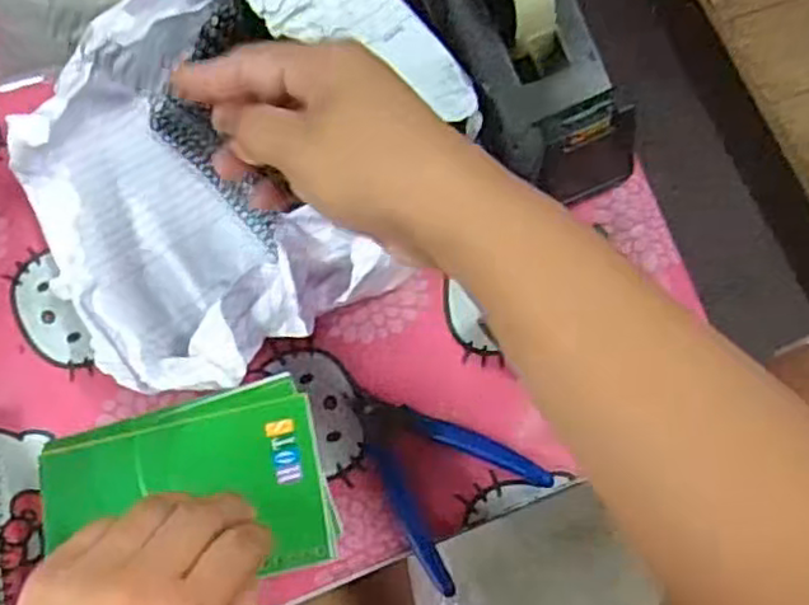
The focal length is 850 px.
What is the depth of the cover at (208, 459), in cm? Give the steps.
Edges: (42, 535), (322, 468)
Actual size parallel to the image plane ~ 13.9 cm
Size in the image = sqrt((322 - 42)**2 + (535 - 468)**2) = 288 px
Distance from the camera = focal length * actual size / size in the image = 850 * 13.9 / 288 = 41.0 cm
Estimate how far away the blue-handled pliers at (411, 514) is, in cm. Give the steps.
Edges: (362, 397), (450, 597)
Actual size parallel to the image plane ~ 12.3 cm
Size in the image = sqrt((450 - 362)**2 + (597 - 397)**2) = 219 px
Distance from the camera = focal length * actual size / size in the image = 850 * 12.3 / 219 = 47.7 cm
